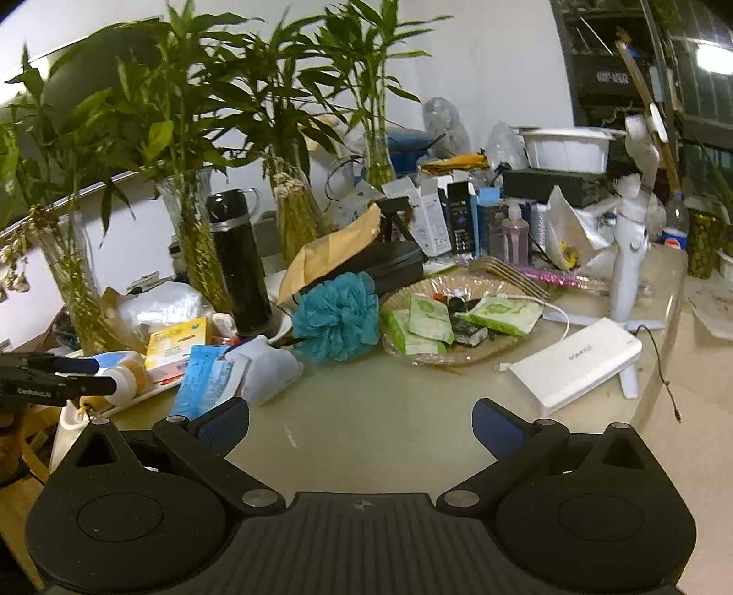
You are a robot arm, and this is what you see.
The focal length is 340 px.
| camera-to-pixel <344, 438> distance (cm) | 33.3 |
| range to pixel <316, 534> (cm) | 4.7 |
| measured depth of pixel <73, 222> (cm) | 42.3 |
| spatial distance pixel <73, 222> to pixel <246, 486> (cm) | 63.3 |
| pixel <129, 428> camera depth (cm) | 36.5 |
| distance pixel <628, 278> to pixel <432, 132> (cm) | 118.1 |
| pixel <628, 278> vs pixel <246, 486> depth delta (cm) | 26.5 |
